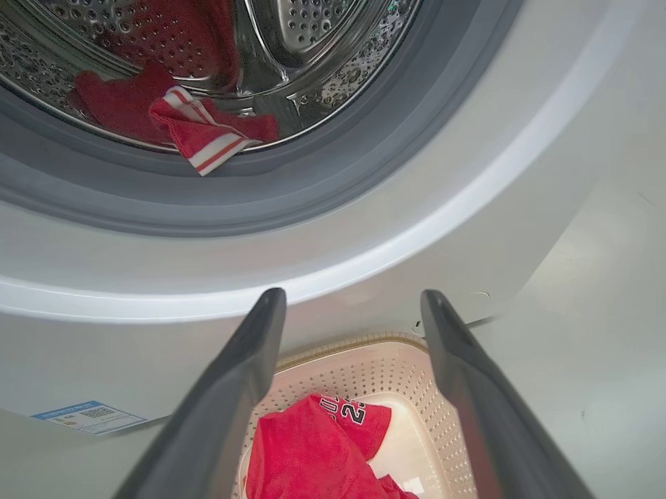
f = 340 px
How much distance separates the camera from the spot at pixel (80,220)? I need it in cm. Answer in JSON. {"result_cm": 19.3}
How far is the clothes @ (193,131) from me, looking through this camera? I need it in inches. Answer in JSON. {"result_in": 9.5}
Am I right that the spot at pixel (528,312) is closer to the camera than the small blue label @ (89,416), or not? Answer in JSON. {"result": false}
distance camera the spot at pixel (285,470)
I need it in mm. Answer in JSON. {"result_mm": 275}
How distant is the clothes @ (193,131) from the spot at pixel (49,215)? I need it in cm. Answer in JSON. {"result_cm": 10.1}
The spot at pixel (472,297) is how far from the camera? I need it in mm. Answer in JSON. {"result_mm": 342}
